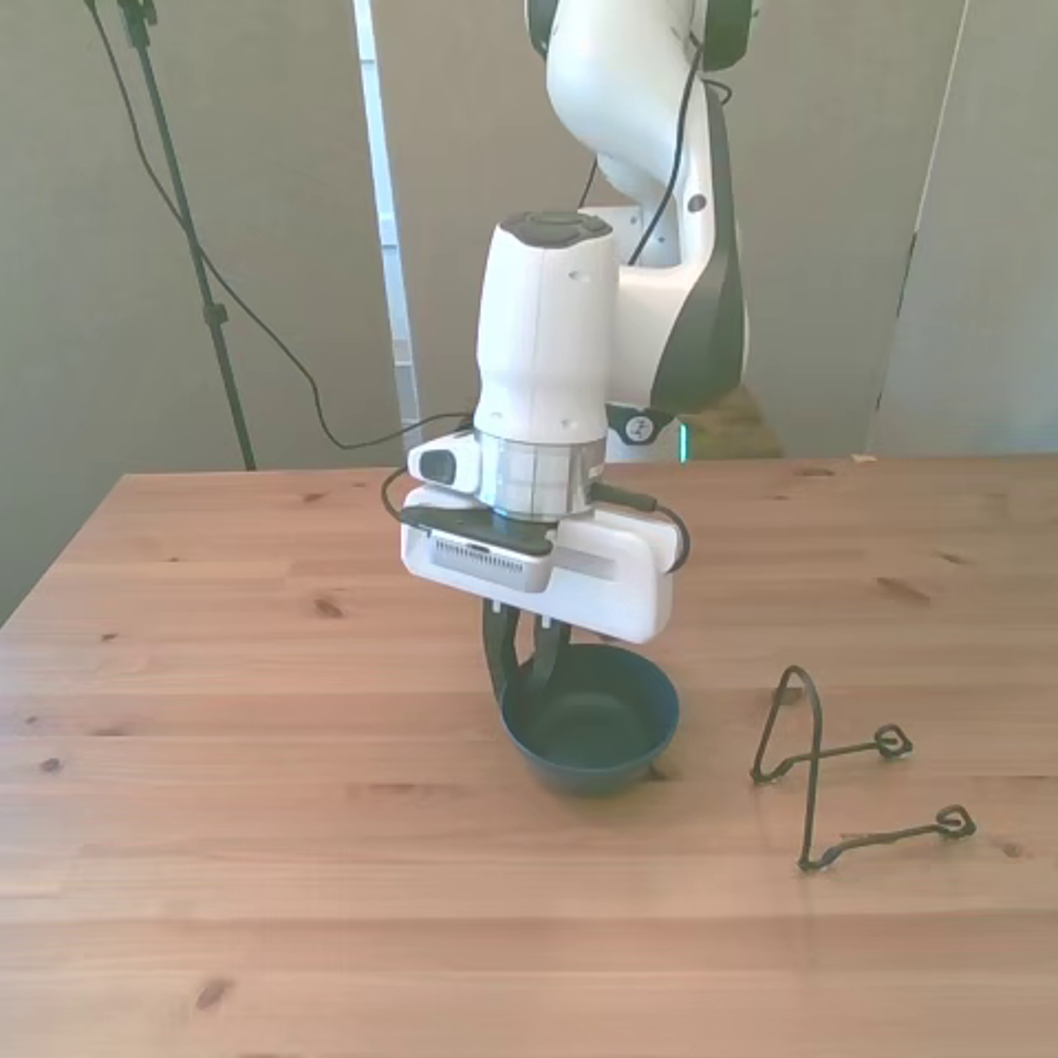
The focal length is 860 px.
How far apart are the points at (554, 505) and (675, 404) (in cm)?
12.2
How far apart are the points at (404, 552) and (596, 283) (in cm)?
24.3
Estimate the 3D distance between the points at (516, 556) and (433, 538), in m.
0.07
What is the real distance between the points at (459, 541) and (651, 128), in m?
0.33
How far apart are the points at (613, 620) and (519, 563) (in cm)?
7.5
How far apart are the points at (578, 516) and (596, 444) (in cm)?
4.8
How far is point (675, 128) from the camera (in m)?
0.62
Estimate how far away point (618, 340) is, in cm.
57.5
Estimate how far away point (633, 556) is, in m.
0.54
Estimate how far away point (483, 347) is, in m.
0.53
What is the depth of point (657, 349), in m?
0.57
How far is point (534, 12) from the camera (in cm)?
78.1
